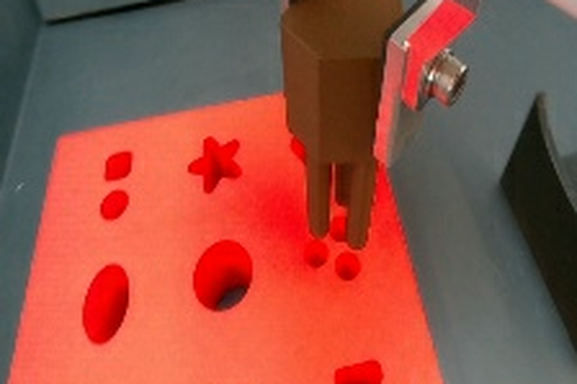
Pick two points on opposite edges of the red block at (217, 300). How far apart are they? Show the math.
Physical span ≈ 23.0 cm
Opposite edges: (27, 300), (418, 300)
Span in pixels = 418 - 27 = 391 px
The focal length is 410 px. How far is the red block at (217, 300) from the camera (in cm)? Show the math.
Distance from the camera = focal length · physical span / span in pixels = 410 · 23.0 / 391 = 24.1 cm
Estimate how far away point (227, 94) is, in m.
0.380
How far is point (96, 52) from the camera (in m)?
0.410
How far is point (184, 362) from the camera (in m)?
0.220
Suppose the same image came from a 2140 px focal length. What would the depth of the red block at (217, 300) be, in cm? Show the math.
Distance from the camera = focal length · physical span / span in pixels = 2140 · 23.0 / 391 = 125.9 cm
